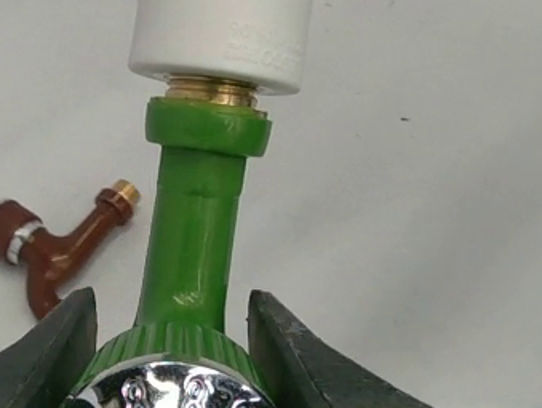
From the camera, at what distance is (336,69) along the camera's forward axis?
1.635ft

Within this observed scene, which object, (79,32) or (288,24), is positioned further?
(79,32)

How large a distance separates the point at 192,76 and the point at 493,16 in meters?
0.463

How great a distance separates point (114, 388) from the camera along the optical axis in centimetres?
8.8

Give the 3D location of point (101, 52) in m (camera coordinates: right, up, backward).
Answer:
(-0.145, 0.130, -0.528)

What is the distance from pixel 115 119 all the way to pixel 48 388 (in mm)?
403

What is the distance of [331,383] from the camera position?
0.301ft

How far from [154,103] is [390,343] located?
0.257 meters

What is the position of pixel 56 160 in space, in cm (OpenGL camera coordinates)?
(-15.8, 3.2, -44.7)

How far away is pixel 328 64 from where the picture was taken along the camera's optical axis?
502 mm

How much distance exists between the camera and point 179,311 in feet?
0.401

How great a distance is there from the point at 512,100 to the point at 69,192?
1.040ft

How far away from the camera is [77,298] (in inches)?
5.25

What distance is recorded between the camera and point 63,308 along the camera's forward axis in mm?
126

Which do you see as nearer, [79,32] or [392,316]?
[392,316]

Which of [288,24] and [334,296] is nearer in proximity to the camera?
[288,24]

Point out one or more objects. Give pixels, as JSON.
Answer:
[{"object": "green water faucet", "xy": [200, 239]}]

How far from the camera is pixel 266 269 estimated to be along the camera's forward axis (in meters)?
0.382
